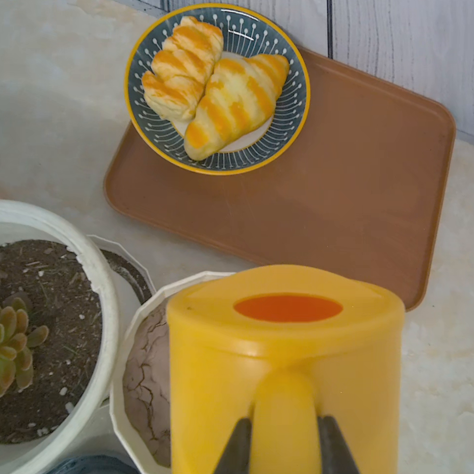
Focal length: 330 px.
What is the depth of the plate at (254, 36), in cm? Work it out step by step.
Physical size ≈ 20.3 cm
Opposite edges: (126, 89), (309, 89)
Size in pixels = 309 − 126 = 183 px
Distance from the camera = focal length × physical size / size in pixels = 330 × 20.3 / 183 = 36.6 cm
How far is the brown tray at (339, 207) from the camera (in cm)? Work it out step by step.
Physical size ≈ 25.7 cm
Opposite edges: (255, 262), (328, 59)
Size in pixels = √((328 − 255)² + (262 − 59)²) = 216 px
Distance from the camera = focal length × physical size / size in pixels = 330 × 25.7 / 216 = 39.3 cm
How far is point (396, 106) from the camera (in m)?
0.430
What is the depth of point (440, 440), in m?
0.362
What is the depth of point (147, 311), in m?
0.234
